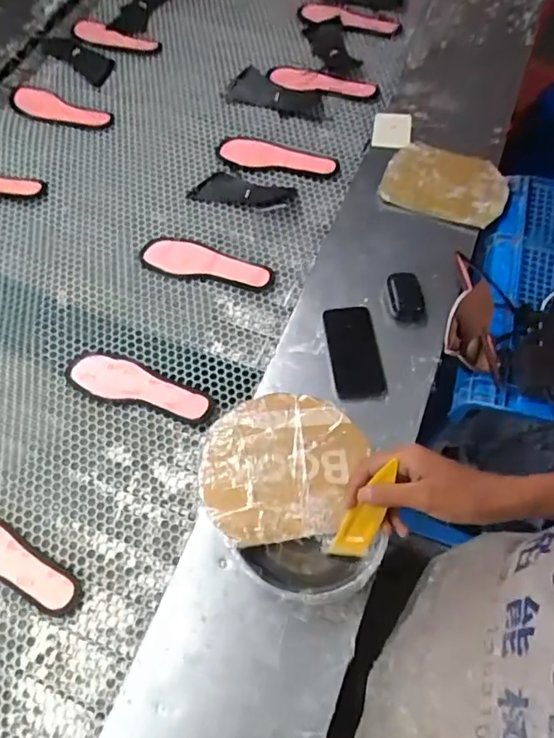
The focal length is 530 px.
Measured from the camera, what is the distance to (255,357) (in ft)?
2.88

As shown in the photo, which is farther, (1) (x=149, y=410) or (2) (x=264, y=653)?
(1) (x=149, y=410)

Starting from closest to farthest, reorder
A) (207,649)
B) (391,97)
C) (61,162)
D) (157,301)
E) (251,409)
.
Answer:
(207,649) → (251,409) → (157,301) → (61,162) → (391,97)

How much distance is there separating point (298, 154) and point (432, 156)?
249 mm

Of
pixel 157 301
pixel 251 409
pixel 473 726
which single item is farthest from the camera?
pixel 157 301

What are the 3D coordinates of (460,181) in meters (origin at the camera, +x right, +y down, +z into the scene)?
(0.326, -0.333, 1.022)

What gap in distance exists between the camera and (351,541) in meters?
0.54

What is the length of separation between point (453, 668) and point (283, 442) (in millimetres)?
325

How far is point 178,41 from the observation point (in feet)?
4.13

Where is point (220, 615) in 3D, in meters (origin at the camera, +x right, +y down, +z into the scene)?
(-0.072, 0.313, 0.647)

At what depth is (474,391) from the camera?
850mm

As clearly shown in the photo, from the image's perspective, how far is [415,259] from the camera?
3.156 ft

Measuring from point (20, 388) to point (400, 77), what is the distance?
1.00m

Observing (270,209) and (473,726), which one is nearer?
(473,726)

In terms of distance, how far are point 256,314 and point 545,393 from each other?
1.509ft

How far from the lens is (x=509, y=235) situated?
3.229 ft

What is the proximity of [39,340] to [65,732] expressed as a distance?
581 mm

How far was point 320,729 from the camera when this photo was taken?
59.5cm

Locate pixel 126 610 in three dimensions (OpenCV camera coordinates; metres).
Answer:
(-0.201, 0.323, 0.673)

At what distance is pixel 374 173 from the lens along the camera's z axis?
1.09 metres

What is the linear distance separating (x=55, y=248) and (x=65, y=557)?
560mm

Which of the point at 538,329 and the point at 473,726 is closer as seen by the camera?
the point at 473,726

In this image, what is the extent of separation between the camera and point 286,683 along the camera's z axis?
0.62 meters
